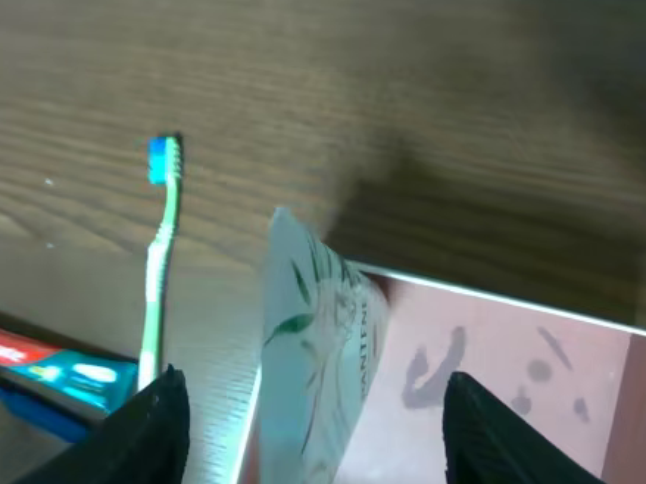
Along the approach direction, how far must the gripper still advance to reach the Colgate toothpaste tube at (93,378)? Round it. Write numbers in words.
Sixteen centimetres.
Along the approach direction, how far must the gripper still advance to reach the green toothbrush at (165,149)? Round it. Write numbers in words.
Twenty-three centimetres.
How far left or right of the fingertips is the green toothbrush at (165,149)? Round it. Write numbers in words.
Left by ten centimetres.
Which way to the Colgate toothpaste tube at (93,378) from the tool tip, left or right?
Left.
